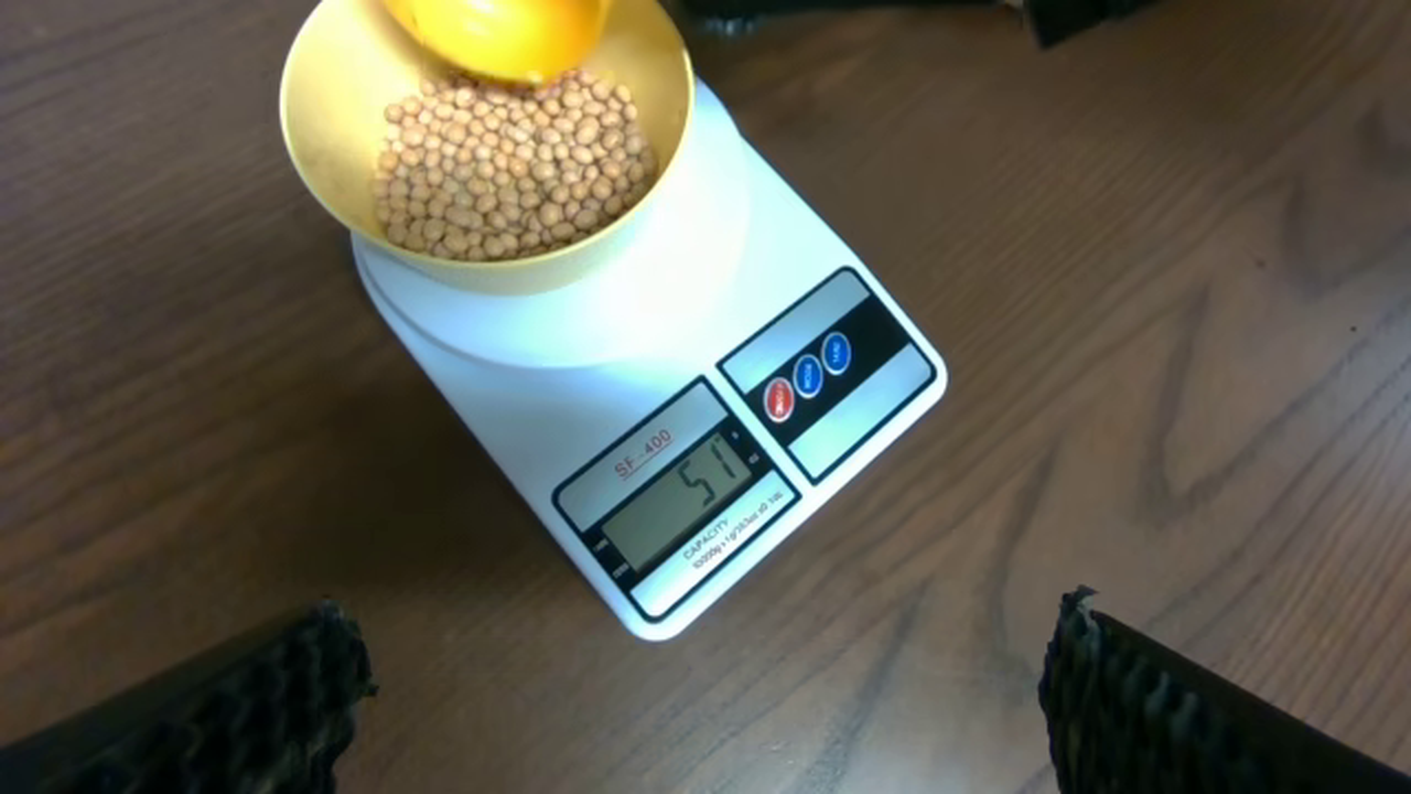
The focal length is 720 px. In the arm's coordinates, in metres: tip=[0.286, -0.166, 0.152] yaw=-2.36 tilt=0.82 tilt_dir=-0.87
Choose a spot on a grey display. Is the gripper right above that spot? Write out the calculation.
Grey display: at (684, 490)
Where the gripper would land: (663, 661)
Gap right in the image ≈ 0.005 m
Gap up in the image ≈ 0.054 m
Image right, in the arm's axes = (cos(yaw), sin(yaw)) = (cos(-2.36), sin(-2.36)) = (-0.710, -0.704)
Image up, in the arm's axes = (-sin(yaw), cos(yaw)) = (0.704, -0.710)
Move = gap right × image right + gap up × image up = 0.005 × (-0.710, -0.704) + 0.054 × (0.704, -0.710) = (0.034, -0.042) m
New position = tip + move = (0.286, -0.166) + (0.034, -0.042) = (0.320, -0.208) m
Distance to move = √(0.034² + (-0.042)²) = 0.054 m
Lined up (within 0.02 m)? 0.054 ≥ 0.02, so no
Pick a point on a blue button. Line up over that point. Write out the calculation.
Blue button: at (808, 380)
Where the gripper would land: (663, 661)
Gap right in the image ≈ 0.048 m
Gap up in the image ≈ 0.097 m
Image right, in the arm's axes = (cos(yaw), sin(yaw)) = (cos(-2.36), sin(-2.36)) = (-0.710, -0.704)
Image up, in the arm's axes = (-sin(yaw), cos(yaw)) = (0.704, -0.710)
Move = gap right × image right + gap up × image up = 0.048 × (-0.710, -0.704) + 0.097 × (0.704, -0.710) = (0.034, -0.103) m
New position = tip + move = (0.286, -0.166) + (0.034, -0.103) = (0.320, -0.269) m
Distance to move = √(0.034² + (-0.103)²) = 0.108 m
Lined up to begin with (within 0.02 m)? 0.108 ≥ 0.02, so no
